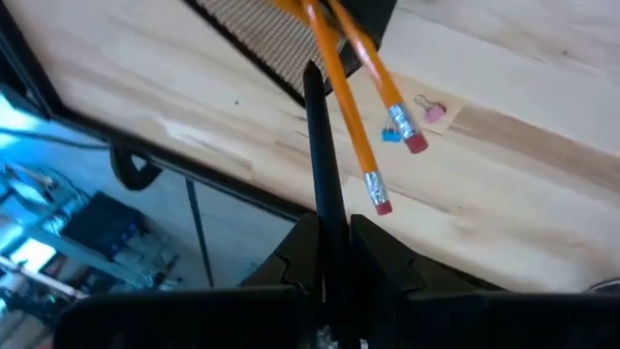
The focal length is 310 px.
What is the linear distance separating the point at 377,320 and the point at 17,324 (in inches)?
156.82

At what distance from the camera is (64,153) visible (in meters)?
2.620

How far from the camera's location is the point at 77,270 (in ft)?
9.828

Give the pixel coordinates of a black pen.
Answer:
[320, 145]

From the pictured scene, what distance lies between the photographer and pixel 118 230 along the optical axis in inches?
115.11

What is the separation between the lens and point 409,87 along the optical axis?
246mm

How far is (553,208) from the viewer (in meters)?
0.285

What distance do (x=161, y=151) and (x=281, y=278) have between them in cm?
43.0

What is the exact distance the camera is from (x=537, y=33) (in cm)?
19.0

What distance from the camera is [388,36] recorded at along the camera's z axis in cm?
22.2

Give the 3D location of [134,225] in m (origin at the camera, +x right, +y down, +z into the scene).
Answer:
(-1.734, 0.467, 3.040)

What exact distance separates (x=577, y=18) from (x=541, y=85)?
44mm

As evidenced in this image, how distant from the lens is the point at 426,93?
0.802 ft

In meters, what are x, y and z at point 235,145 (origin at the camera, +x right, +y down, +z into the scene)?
(-0.091, -0.038, 0.375)

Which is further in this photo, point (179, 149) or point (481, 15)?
point (179, 149)

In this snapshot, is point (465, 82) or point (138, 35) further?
point (138, 35)

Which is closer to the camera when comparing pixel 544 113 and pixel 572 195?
pixel 544 113

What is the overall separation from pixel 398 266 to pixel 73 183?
3.843 meters
